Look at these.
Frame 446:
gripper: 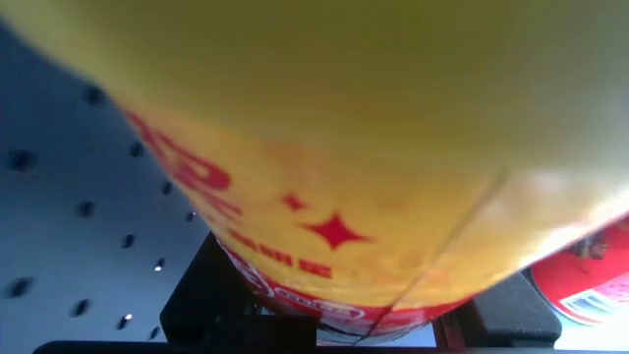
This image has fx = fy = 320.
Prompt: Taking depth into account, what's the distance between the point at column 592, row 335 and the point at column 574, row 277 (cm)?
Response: That's roughly 4.6cm.

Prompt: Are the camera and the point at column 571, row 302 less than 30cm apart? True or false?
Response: True

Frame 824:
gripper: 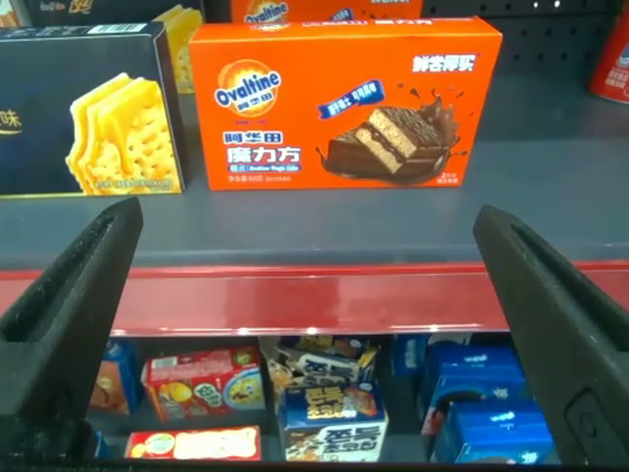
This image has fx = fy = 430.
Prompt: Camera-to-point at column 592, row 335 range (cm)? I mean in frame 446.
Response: 22.2cm.

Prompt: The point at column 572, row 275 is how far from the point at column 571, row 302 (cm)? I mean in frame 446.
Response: About 2.3cm.

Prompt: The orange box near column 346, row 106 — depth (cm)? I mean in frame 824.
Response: The depth is 26.6cm.

